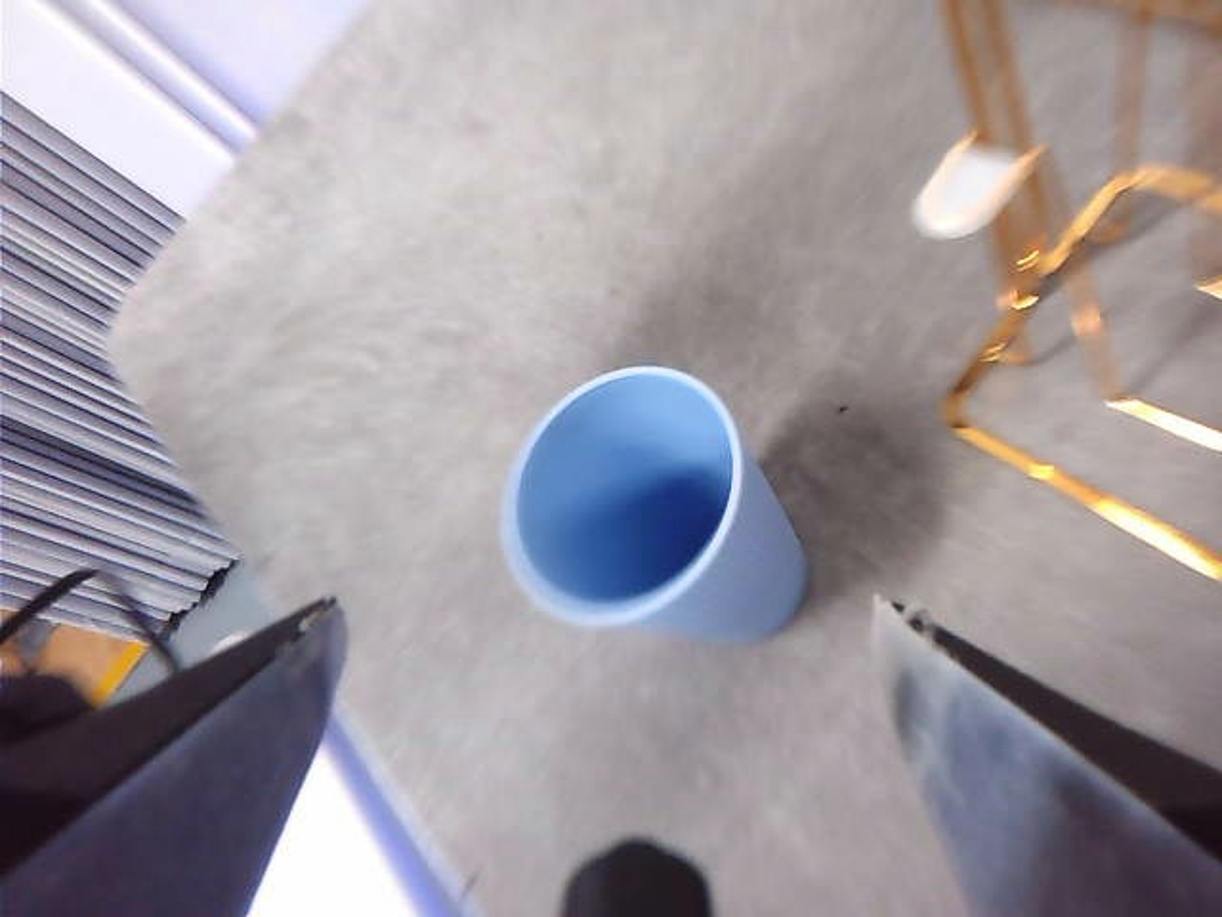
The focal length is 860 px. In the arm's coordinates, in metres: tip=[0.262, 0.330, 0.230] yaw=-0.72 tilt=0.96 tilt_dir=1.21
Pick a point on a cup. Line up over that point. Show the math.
Cup: at (642, 520)
Going straight down, the gripper lands at: (904, 820)
Error right in the picture ≈ -0.077 m
Error up in the picture ≈ 0.106 m
Picture right, in the arm's axes = (cos(yaw), sin(yaw)) = (cos(-0.72), sin(-0.72)) = (0.752, -0.659)
Picture up, in the arm's axes = (-sin(yaw), cos(yaw)) = (0.659, 0.752)
Move = error right × picture right + error up × picture up = -0.077 × (0.752, -0.659) + 0.106 × (0.659, 0.752) = (0.012, 0.130) m
Goal = tip + move = (0.262, 0.330) + (0.012, 0.130) = (0.274, 0.460) m
Distance to move = √(0.012² + 0.130²) = 0.131 m
Already lined up (within 0.02 m)? 0.131 ≥ 0.02, so no
